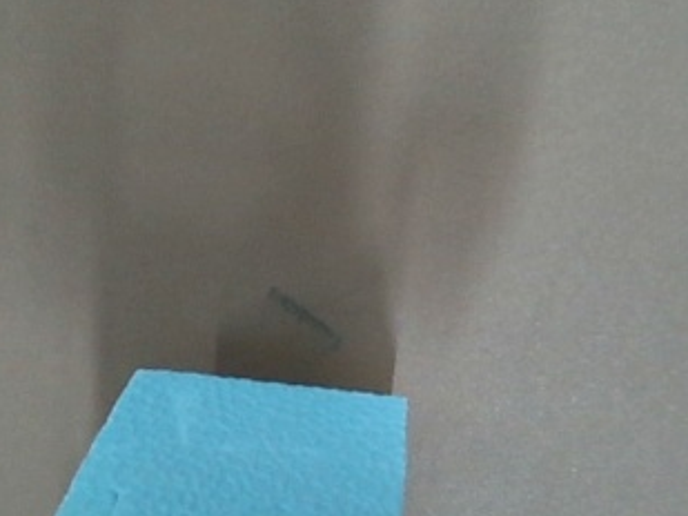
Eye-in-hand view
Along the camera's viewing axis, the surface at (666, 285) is 18.8 cm out.
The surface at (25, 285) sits 19.7 cm from the camera.
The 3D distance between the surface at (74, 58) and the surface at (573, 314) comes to 12.0 cm.
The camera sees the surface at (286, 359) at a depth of 19.7 cm.
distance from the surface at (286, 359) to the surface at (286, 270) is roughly 2.1 cm
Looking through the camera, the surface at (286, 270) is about 19.2 cm away.
